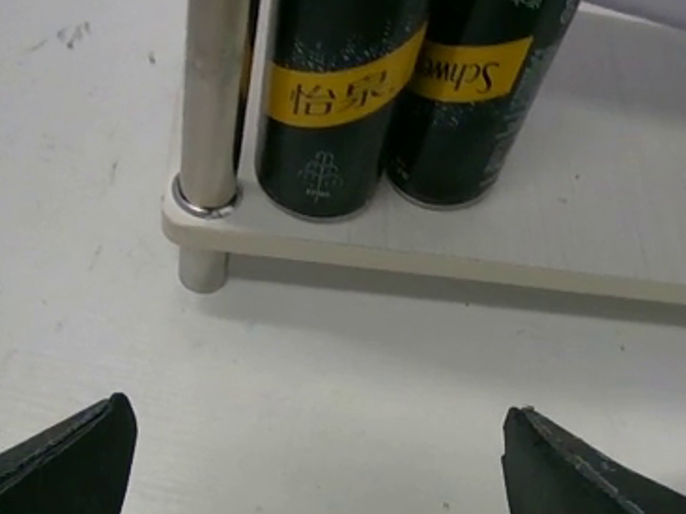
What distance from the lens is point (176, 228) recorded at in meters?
0.317

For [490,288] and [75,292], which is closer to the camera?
[75,292]

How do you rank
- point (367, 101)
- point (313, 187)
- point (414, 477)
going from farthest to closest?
point (414, 477)
point (313, 187)
point (367, 101)

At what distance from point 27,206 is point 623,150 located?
1.030 feet

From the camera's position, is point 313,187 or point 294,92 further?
point 313,187

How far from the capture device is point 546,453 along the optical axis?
0.116 meters

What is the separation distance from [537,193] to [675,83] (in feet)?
0.467

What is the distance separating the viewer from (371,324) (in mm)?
381

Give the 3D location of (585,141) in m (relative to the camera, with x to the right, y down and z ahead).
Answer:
(0.129, -0.061, 0.396)

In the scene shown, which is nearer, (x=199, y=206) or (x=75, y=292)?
(x=199, y=206)

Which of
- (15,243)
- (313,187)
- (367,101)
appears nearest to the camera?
(367,101)

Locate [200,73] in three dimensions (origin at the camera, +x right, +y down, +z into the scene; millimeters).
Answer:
(-49, -63, 261)

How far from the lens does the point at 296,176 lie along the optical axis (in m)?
0.302

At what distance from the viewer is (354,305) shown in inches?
15.15

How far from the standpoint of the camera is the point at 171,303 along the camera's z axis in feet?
1.195

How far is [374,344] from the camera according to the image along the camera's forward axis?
37.4 cm

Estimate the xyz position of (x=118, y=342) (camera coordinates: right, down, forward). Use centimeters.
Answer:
(-10.7, 4.1, 34.7)

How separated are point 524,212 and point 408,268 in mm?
67

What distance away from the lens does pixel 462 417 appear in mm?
361

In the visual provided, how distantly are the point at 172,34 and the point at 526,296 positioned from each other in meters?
0.268

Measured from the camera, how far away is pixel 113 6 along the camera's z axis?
47.1 centimetres

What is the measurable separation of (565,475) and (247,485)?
0.239 metres

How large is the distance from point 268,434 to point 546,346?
0.527 feet
